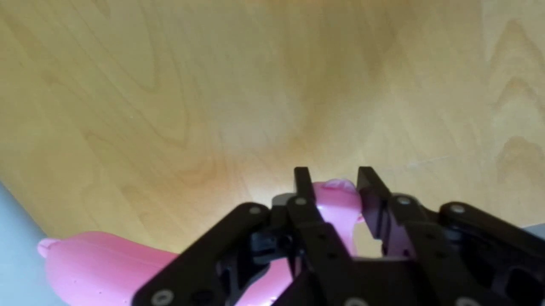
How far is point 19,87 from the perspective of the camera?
253mm

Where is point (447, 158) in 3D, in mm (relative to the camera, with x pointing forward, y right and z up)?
(253, 140, -4)

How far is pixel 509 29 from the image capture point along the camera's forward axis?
0.685 ft

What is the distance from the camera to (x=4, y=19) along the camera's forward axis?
23.0 centimetres

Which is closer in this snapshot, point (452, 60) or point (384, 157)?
point (452, 60)

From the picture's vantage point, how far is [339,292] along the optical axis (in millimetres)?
72

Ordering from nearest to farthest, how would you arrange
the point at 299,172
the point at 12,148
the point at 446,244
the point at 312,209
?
the point at 446,244
the point at 312,209
the point at 299,172
the point at 12,148

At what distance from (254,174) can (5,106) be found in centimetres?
21.6

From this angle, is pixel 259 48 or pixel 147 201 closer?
pixel 259 48

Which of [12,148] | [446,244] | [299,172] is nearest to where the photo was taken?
[446,244]

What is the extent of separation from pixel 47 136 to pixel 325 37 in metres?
0.247

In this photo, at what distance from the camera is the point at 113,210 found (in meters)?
0.302

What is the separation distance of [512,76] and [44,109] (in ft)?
1.191

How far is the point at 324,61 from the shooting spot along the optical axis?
22.6cm

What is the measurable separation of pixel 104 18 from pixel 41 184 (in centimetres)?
17.4

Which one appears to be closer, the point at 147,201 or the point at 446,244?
the point at 446,244

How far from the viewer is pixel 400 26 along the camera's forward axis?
21.3 centimetres

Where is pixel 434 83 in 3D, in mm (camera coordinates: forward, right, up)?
(228, 116, 51)

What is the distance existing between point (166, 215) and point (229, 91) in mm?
140

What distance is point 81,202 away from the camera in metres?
0.301

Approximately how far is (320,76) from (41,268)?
1.114 feet

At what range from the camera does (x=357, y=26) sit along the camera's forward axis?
0.705ft

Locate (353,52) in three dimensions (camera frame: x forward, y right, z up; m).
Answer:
(0.222, 0.056, 0.073)
